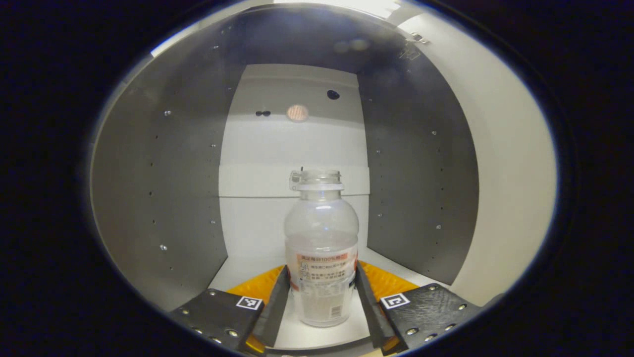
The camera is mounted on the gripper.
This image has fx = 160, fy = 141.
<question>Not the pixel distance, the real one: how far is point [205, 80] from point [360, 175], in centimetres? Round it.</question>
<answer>around 41 cm</answer>
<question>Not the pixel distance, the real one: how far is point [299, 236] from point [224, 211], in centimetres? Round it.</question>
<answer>around 27 cm</answer>
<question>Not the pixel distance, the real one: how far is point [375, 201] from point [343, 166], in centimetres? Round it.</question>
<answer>around 12 cm</answer>
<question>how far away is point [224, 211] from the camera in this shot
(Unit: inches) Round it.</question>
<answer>around 12 in</answer>
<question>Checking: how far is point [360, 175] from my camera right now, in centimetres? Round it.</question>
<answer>around 38 cm</answer>
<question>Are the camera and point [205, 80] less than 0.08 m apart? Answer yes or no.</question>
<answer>no</answer>
